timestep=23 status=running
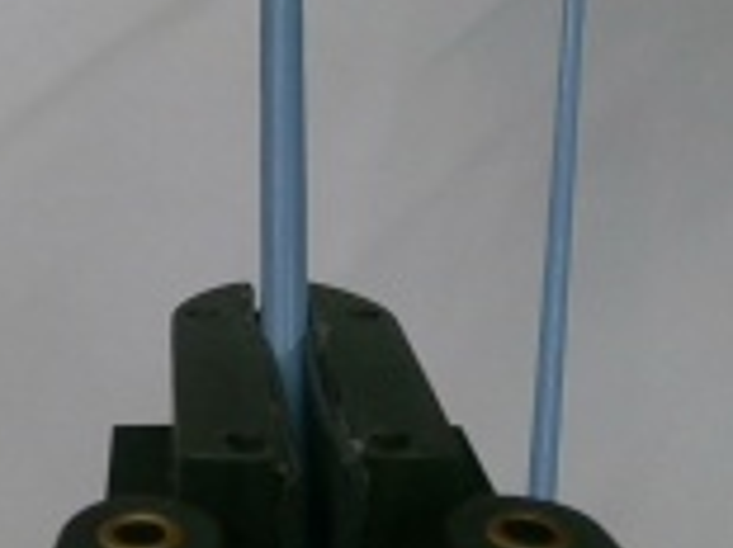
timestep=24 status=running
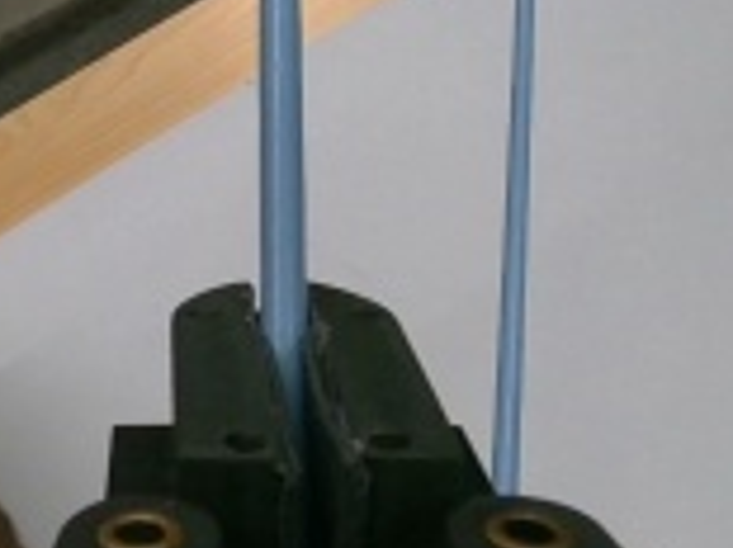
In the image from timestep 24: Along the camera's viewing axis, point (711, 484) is 372 millimeters out.
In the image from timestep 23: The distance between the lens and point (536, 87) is 318 millimeters.
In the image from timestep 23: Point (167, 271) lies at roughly 271 millimeters from the camera.
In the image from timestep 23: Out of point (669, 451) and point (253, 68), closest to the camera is point (669, 451).
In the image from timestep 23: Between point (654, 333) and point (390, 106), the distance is 99 millimeters.
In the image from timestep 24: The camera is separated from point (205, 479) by 75 millimeters.
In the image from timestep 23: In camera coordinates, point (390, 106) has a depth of 311 millimeters.
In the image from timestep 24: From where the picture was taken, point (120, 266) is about 439 millimeters away.
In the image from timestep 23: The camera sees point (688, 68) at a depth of 326 millimeters.
